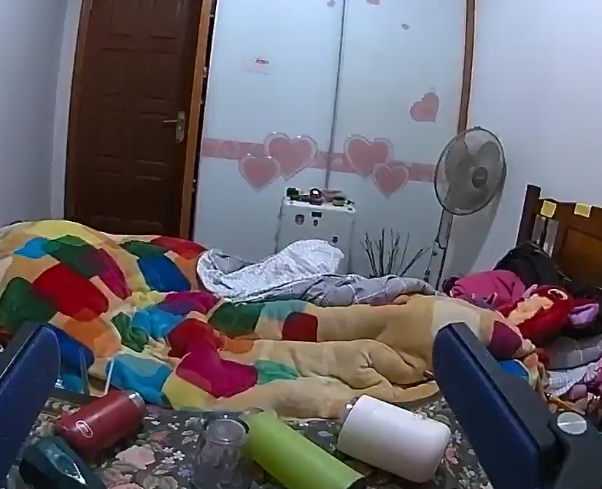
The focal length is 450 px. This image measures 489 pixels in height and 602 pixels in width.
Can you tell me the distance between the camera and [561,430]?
0.07m

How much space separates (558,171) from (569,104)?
0.936ft

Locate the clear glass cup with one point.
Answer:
(221,455)

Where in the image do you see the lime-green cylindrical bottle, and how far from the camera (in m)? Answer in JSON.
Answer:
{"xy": [303, 463], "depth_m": 0.471}

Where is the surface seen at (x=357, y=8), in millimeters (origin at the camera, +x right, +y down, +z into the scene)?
(340, -1280, 2217)

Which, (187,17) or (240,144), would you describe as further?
(187,17)

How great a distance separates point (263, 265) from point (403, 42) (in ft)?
5.46

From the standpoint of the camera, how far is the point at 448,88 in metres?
2.41

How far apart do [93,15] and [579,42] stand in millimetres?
2857

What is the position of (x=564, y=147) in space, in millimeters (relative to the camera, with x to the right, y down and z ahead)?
(1119, -369, 1623)

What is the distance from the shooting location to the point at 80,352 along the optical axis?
2.529 ft

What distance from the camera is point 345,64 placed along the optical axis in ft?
7.53

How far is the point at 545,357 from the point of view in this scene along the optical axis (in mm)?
1085

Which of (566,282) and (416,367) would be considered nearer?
(416,367)

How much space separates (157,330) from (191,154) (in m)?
1.45

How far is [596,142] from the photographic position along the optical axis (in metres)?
1.42

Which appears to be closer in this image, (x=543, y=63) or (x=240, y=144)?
(x=543, y=63)

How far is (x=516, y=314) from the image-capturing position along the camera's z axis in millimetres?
1249

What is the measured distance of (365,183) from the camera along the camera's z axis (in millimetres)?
2473
